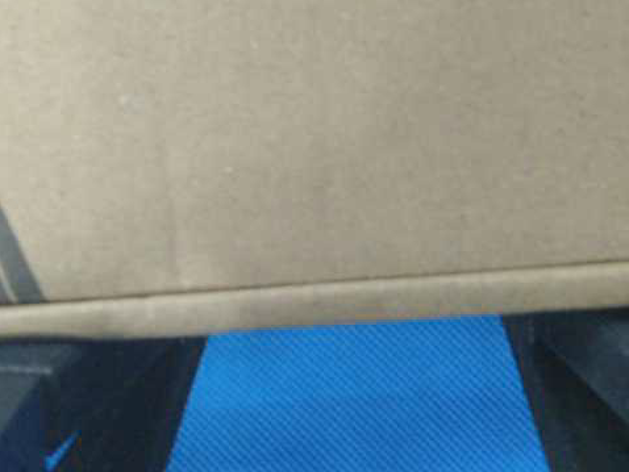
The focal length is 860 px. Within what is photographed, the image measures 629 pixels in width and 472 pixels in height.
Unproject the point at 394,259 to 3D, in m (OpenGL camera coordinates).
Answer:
(0.008, -0.002, -0.082)

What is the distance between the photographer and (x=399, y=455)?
194mm

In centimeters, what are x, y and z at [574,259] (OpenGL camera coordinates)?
(2.6, -0.2, -8.5)

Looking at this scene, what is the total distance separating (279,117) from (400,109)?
0.041 ft

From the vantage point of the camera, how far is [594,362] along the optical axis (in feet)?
0.345

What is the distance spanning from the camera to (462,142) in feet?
0.252

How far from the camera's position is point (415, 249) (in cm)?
8.1

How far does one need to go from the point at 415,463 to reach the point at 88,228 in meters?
0.121

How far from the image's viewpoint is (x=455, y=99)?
84 millimetres

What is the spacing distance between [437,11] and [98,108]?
0.119ft

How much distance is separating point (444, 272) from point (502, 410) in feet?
0.393

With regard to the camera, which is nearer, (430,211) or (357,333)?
(430,211)

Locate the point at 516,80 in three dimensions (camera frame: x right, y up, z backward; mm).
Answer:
(17, 13, -73)

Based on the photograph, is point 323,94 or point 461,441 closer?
point 323,94

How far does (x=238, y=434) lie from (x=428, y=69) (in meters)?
0.128

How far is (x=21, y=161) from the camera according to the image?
0.094 meters

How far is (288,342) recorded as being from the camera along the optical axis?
19.0 centimetres

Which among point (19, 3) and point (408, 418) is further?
point (408, 418)

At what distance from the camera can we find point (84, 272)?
9.9cm

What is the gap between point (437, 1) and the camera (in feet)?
0.272
